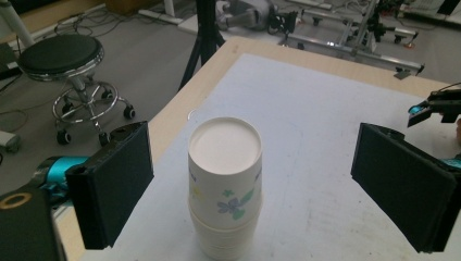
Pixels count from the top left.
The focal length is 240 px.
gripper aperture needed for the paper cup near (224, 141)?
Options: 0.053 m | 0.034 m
0.053 m
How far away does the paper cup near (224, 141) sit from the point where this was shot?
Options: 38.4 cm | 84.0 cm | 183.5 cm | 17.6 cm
17.6 cm
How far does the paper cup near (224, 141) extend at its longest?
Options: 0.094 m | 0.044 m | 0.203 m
0.094 m
